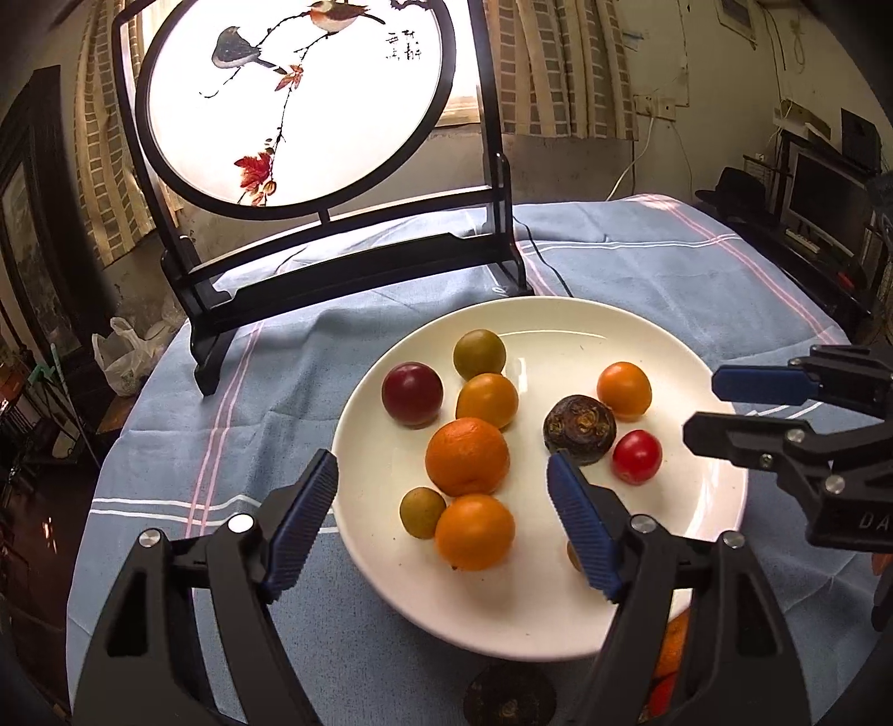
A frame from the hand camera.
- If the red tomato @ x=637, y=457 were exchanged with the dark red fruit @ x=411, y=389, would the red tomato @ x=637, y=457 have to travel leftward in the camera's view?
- yes
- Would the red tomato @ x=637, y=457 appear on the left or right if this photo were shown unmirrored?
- right
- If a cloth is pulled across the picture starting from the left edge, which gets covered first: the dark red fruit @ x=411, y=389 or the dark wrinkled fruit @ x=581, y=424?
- the dark red fruit
